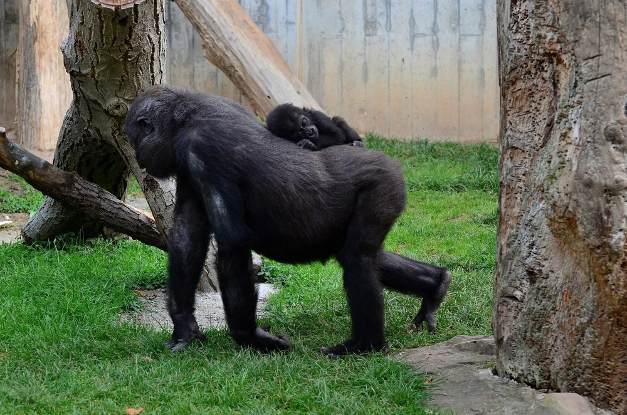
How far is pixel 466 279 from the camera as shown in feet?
36.8

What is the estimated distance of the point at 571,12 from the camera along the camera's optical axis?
6.19m

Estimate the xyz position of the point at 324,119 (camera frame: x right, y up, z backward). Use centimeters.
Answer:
(7, 58, -959)

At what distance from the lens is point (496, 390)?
7.01 metres

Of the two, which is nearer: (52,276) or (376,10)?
(52,276)

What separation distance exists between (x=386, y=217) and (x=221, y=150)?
105cm

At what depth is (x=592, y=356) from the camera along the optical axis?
21.4 feet

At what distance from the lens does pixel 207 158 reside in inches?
320

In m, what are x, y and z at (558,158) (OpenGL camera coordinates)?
(1.09, 0.22, -6.43)

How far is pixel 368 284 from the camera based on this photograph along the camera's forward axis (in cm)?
835

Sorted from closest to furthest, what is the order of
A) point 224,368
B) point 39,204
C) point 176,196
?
point 224,368
point 176,196
point 39,204

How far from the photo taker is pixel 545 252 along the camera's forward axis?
22.1 ft

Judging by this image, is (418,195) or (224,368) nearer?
(224,368)

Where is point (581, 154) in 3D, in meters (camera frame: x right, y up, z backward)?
(1.14, 0.23, -6.17)

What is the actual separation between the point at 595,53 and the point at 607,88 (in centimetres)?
16

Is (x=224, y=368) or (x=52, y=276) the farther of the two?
(x=52, y=276)

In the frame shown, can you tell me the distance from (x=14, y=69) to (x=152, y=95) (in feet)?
48.4

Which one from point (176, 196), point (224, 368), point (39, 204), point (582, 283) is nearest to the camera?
point (582, 283)

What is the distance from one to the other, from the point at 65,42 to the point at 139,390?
3710mm

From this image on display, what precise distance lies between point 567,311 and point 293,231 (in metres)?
2.34

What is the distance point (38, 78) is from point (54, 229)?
6511mm

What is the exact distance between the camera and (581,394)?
22.0 feet

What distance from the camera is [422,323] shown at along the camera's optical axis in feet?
31.3
